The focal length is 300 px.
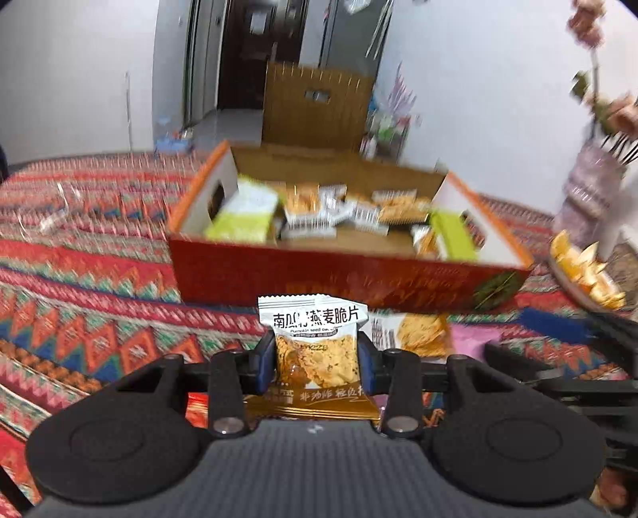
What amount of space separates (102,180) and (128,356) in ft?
1.146

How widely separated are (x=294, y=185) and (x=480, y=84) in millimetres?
1131

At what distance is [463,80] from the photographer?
107.1 centimetres

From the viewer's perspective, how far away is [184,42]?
7.193 feet

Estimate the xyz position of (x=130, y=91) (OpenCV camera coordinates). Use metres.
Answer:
(-1.581, -1.471, 1.826)

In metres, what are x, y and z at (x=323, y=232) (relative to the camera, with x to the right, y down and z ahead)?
(0.007, -0.036, 0.329)

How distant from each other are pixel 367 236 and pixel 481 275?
0.150m

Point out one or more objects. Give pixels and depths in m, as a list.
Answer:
- red snack box (319, 279): 0.220 m
- patterned cloth (100, 311): 0.201 m
- white-and-gold snack packet (315, 351): 0.127 m

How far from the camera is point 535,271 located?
360 millimetres

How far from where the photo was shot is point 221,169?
0.311 metres

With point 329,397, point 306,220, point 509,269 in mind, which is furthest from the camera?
point 306,220

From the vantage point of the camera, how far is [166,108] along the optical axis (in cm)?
228.3

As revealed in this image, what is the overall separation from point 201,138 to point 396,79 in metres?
2.026

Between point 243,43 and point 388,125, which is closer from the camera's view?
point 388,125

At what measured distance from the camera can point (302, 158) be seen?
0.376 meters

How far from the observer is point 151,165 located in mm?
434

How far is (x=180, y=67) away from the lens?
2316 millimetres

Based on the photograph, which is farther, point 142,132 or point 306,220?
point 142,132
